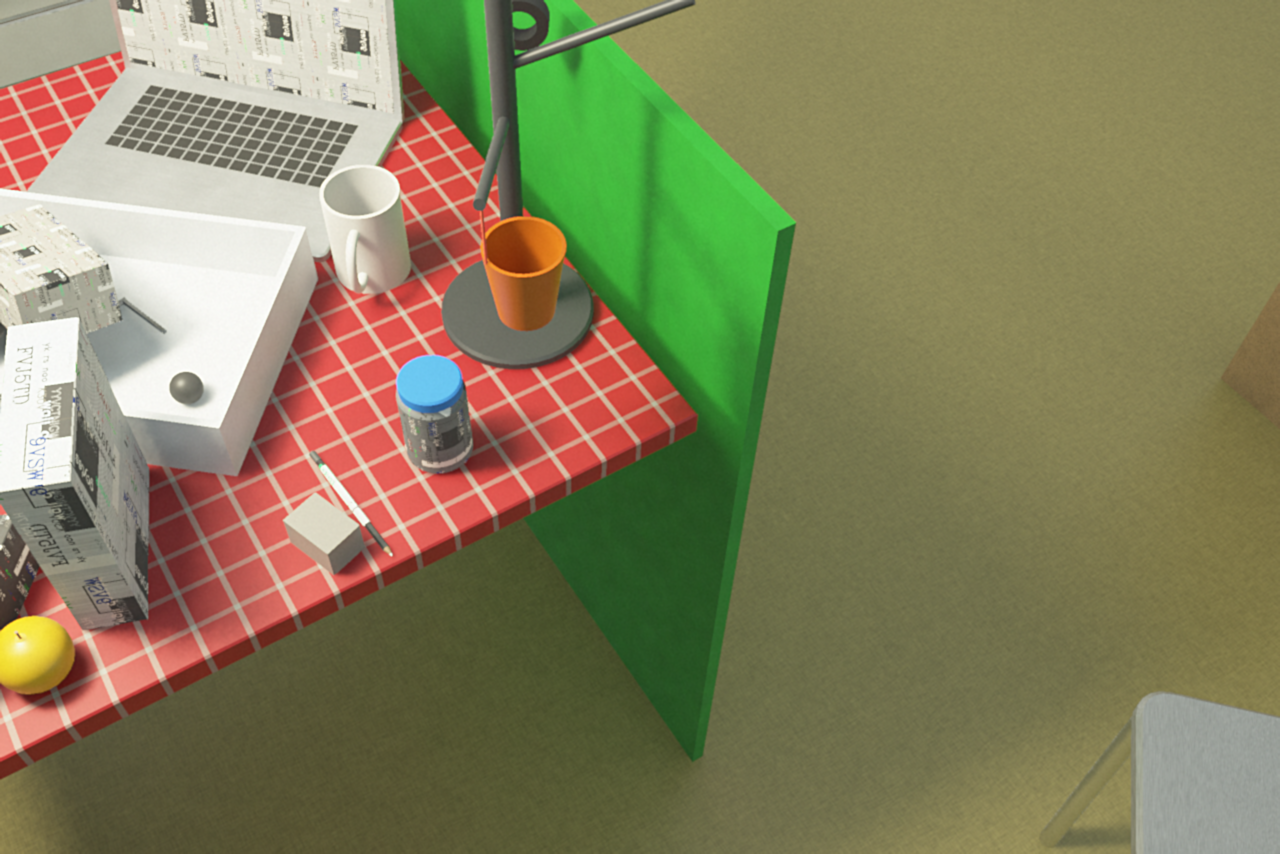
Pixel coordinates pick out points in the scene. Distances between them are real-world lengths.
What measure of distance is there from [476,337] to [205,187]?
1.257 ft

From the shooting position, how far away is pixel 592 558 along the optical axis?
6.573 ft

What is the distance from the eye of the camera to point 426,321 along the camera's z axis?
1328 mm

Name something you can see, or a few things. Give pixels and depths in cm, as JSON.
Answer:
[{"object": "cup", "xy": [524, 256], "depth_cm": 109.8}, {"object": "hex key", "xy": [142, 315], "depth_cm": 131.0}]

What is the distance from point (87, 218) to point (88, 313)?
0.179 metres

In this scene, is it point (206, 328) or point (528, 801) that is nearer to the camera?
point (206, 328)

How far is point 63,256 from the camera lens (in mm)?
1191

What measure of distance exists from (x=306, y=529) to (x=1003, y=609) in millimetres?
1420

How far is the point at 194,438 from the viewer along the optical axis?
1162mm

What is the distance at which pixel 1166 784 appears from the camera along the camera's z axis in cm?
152.3

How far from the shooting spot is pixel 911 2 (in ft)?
10.698

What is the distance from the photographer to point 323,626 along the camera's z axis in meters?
2.128

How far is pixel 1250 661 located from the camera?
2.144m

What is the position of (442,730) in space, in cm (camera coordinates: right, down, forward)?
(-31.2, 48.0, 202.4)

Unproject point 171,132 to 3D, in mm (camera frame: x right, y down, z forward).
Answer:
(-540, -339, 1475)

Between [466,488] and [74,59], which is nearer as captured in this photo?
[466,488]

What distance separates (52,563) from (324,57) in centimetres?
70.5
